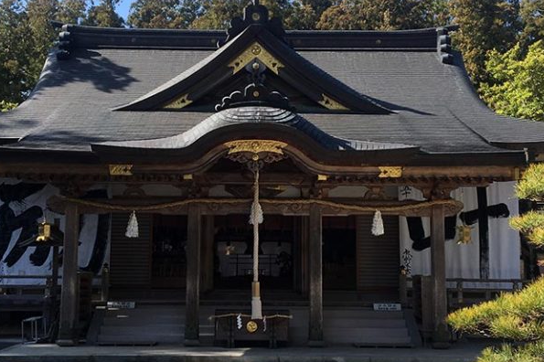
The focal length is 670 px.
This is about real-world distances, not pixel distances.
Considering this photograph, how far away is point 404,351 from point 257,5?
27.5 feet

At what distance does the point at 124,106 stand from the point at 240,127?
500cm

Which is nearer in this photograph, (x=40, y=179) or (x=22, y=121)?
(x=40, y=179)

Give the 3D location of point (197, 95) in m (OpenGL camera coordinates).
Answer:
(-1.67, 1.92, -14.91)

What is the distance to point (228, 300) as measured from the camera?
15145mm

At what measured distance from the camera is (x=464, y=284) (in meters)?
14.9

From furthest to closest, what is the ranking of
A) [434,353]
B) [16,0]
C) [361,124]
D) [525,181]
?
[16,0] → [361,124] → [434,353] → [525,181]

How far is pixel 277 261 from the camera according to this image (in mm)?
17652

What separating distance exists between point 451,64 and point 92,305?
39.7 feet

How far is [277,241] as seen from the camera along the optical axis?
1757 cm

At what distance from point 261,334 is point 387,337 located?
99.0 inches

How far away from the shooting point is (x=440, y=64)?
19.4m

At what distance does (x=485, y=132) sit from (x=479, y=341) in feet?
15.0

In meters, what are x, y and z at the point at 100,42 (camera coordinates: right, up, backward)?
(-5.21, 4.20, -20.02)

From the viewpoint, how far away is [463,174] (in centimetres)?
1253

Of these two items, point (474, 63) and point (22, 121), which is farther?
point (474, 63)

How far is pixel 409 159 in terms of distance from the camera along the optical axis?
11906 mm

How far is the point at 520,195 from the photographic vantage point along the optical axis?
6679 millimetres

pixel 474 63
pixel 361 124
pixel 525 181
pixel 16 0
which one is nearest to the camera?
pixel 525 181

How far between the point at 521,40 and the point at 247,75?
29792 millimetres

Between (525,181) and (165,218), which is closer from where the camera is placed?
(525,181)

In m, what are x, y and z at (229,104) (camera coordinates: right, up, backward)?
(-0.87, 1.54, -13.37)

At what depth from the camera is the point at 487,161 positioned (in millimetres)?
12194
